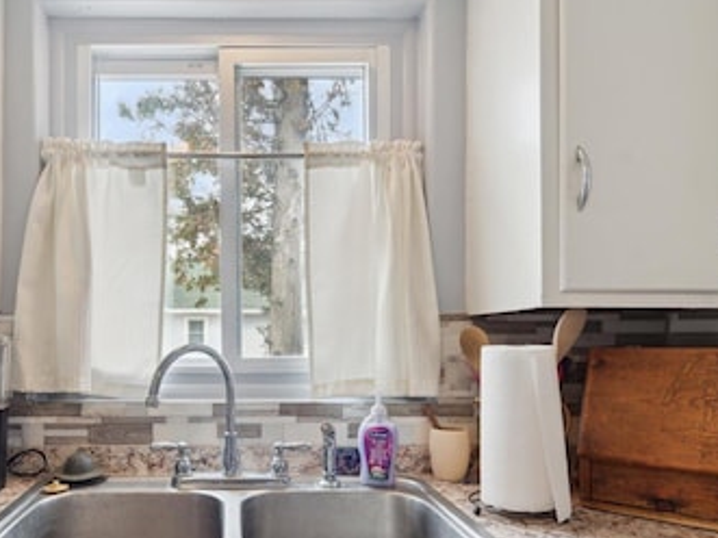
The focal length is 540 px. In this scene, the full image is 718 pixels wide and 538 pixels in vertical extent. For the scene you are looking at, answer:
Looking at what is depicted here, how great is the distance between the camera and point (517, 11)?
1272mm

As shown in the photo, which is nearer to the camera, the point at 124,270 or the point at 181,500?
the point at 181,500

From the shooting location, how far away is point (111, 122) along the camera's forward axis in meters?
1.46

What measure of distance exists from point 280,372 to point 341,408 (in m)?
0.20

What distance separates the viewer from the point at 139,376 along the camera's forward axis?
1.28 m

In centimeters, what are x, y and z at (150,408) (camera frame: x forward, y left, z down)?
(124, 52, 35)

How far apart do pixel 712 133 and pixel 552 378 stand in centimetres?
54

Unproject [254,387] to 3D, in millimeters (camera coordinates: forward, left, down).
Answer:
(1431, 292, 325)

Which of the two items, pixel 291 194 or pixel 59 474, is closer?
pixel 59 474

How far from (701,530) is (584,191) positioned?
25.5 inches

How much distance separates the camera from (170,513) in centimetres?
110

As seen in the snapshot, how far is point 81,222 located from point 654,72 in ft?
4.10

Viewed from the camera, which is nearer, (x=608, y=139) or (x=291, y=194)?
(x=608, y=139)

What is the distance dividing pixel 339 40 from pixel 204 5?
38 centimetres

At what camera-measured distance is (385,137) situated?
1.59 m

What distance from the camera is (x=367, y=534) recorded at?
1.19m

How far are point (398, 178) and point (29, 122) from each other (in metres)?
0.97

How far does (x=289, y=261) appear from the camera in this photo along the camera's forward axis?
4.99 ft

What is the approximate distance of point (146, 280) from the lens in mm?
1334

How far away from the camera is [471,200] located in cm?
149

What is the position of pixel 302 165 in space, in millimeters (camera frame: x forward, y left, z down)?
(1532, 173, -278)
